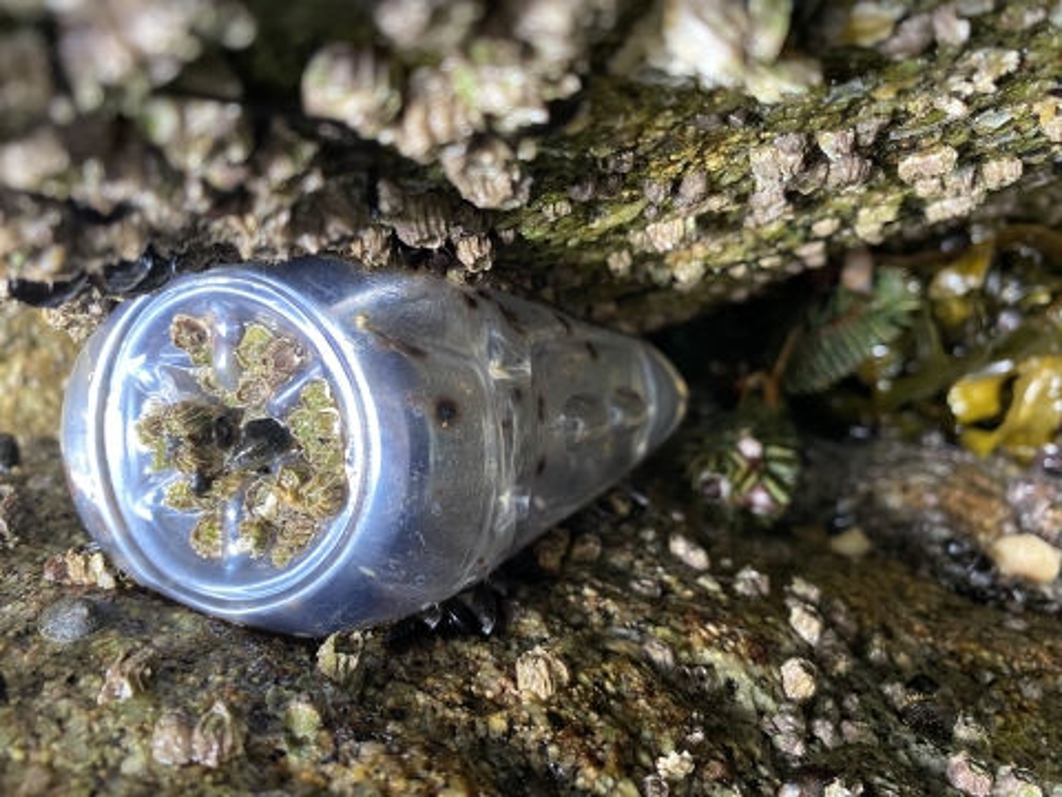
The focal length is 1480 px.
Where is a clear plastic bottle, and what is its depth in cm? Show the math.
Location: (346, 435)
Endpoints: (67, 461), (682, 408)
Span in pixels = √((682 − 67)² + (461 − 408)²) = 617 px
True span ≈ 11.3 cm
Distance = focal length × true span / span in pixels = 1480 × 11.3 / 617 = 27.1 cm
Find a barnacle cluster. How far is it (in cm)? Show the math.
Location: (248, 446)
Endpoints: (204, 317), (288, 561)
Span in pixels = √((288 − 204)² + (561 − 317)²) = 258 px
True span ≈ 4.7 cm
Distance = focal length × true span / span in pixels = 1480 × 4.7 / 258 = 27.0 cm
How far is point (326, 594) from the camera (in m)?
0.263
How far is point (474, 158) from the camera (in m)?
0.230
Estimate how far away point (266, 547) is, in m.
0.269
